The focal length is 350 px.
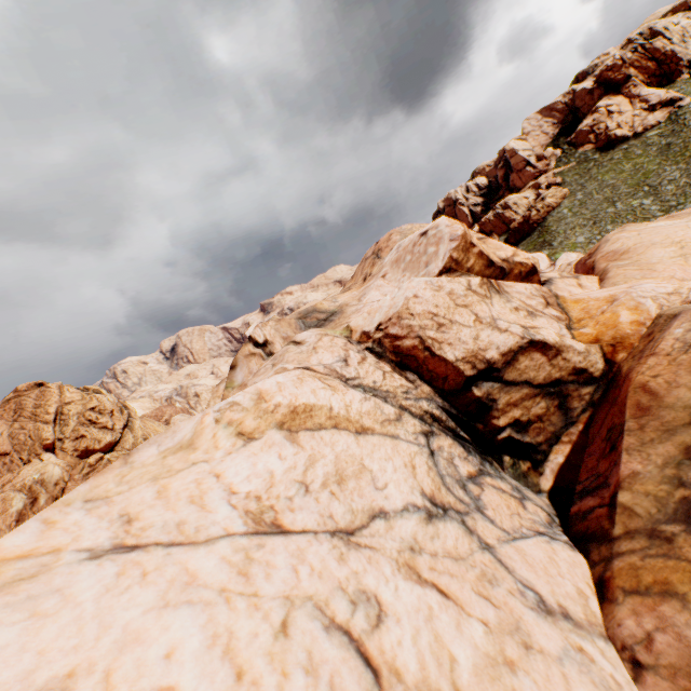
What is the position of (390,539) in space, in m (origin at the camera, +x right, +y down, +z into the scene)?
(0.97, 4.20, 7.48)

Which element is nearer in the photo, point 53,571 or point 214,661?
point 214,661

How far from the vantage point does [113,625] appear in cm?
422

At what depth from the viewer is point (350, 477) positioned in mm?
8625

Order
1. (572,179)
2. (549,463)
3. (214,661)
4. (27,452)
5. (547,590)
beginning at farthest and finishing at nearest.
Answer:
1. (572,179)
2. (27,452)
3. (549,463)
4. (547,590)
5. (214,661)

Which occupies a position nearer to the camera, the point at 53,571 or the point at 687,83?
the point at 53,571

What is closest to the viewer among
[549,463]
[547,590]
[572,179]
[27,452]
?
[547,590]

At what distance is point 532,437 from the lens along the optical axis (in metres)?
12.7

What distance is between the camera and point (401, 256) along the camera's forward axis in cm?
2016

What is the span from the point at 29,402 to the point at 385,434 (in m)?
65.0

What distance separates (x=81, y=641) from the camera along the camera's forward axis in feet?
13.1

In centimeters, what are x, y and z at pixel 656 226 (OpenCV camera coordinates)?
(1952, -748, 2166)

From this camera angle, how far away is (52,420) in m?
51.6

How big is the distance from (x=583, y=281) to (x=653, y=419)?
12852 mm

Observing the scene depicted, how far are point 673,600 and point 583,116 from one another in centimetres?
8787

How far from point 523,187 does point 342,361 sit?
252 ft

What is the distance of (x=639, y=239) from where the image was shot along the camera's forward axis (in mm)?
20578

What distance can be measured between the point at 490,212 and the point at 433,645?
7907 cm

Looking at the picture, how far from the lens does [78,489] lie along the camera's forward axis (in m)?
6.52

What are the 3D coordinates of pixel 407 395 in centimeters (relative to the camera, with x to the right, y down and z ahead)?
(229, 185, 1273)

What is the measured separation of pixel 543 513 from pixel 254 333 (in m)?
14.8

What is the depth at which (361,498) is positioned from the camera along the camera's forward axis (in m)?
8.22

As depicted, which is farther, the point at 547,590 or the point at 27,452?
the point at 27,452
